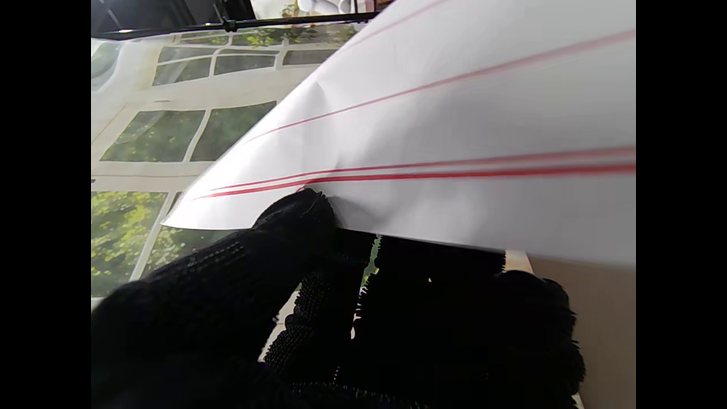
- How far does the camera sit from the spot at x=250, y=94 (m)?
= 0.70
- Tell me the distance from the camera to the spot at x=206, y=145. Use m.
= 0.60
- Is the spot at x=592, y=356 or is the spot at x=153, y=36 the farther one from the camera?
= spot at x=153, y=36
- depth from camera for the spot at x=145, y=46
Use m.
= 0.82
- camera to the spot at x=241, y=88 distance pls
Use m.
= 0.71
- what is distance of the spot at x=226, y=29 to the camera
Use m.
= 0.89
